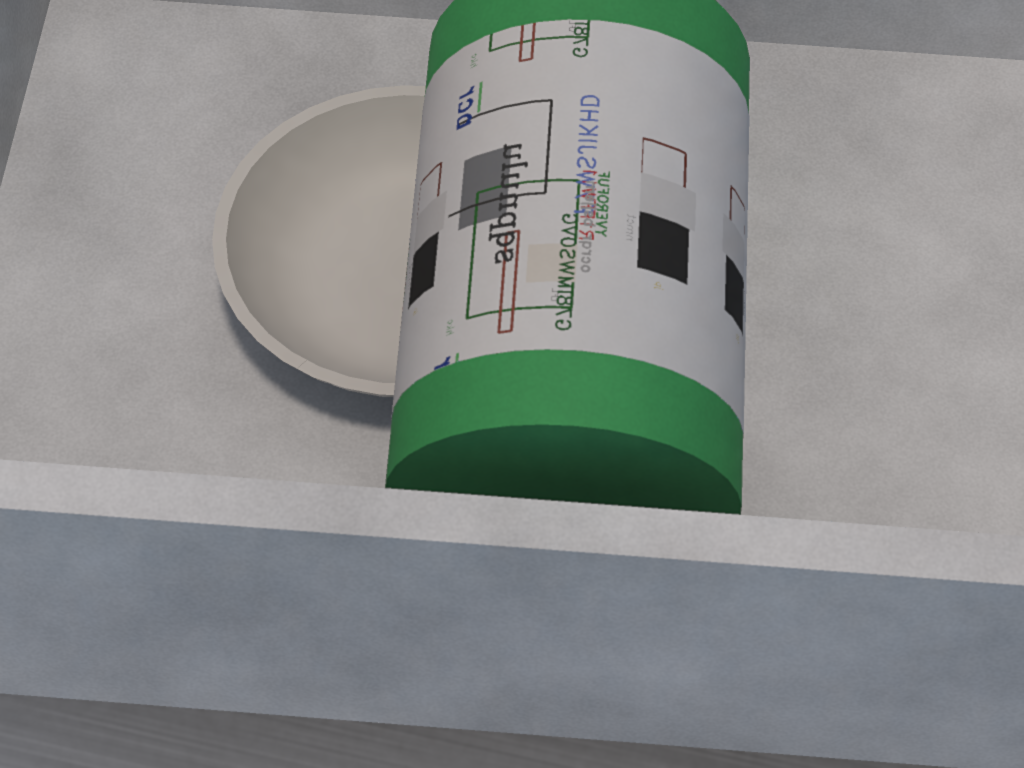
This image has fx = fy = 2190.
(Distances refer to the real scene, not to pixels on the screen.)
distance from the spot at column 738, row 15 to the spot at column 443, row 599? Approximately 20.2 centimetres
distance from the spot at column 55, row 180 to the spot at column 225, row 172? Approximately 4.0 centimetres
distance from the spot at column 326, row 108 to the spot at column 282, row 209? Approximately 2.6 centimetres
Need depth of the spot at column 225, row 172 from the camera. Approximately 51.8 centimetres
